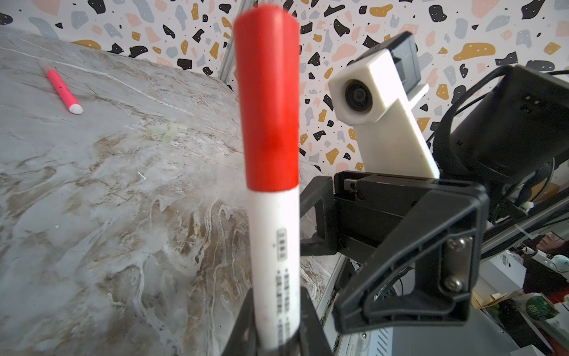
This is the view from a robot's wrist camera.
From the lens, the red cap located at (267, 101) is about 0.049 m away.
Weighing the spot at (414, 230) against the spot at (165, 250) for camera distance, the nearer is the spot at (414, 230).
The camera sees the spot at (351, 301) at a depth of 0.085 m.
The camera depth at the spot at (493, 67) is 0.489 m.
The image puts the spot at (141, 97) at a depth of 0.435 m.
Between the spot at (152, 104) and the spot at (220, 227), the object deeper in the scene is the spot at (152, 104).
